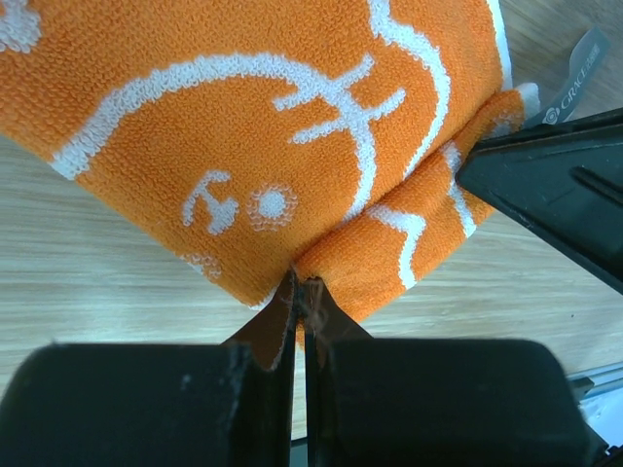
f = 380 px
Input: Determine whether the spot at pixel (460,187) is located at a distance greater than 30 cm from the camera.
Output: no
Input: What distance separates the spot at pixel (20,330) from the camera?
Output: 12.8 cm
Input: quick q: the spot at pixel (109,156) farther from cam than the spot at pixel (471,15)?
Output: no
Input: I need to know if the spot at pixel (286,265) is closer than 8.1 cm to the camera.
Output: no
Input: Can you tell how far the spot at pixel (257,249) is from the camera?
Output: 13.0 cm
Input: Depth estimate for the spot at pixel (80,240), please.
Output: 12.0 cm
